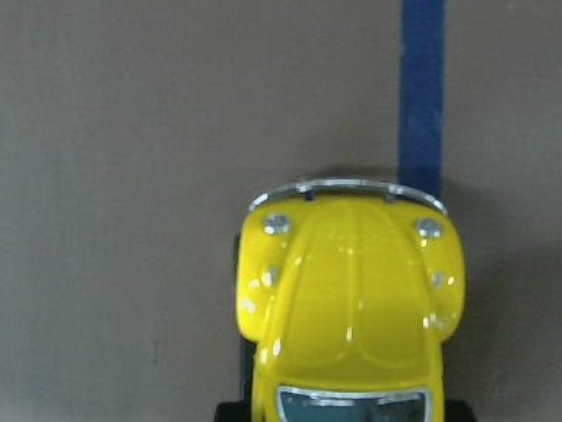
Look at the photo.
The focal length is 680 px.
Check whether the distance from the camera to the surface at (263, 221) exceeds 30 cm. no
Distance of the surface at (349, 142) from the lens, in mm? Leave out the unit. 154
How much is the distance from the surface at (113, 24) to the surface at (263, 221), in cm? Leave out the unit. 5.7
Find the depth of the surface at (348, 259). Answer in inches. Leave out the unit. 5.1
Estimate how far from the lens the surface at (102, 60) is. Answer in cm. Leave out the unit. 15.1
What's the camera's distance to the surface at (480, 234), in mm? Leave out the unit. 158
